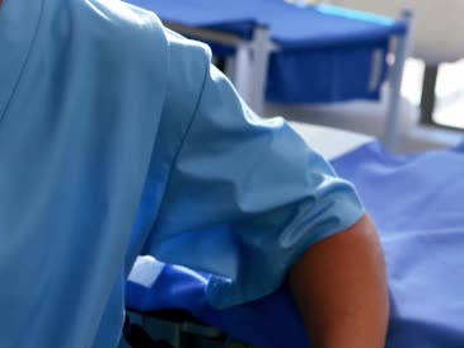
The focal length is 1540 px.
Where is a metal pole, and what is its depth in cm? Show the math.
Position in the image: (397, 83)
Edge pixels: (389, 149), (407, 10)
Size in pixels = sqrt((407 - 389)^2 + (149 - 10)^2) = 140 px
Real size: about 34.0 cm
Distance from the camera = focal length * real size / size in pixels = 1540 * 34.0 / 140 = 374.0 cm
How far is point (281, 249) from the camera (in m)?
1.779
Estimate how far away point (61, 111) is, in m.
1.709
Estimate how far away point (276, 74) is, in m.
3.481
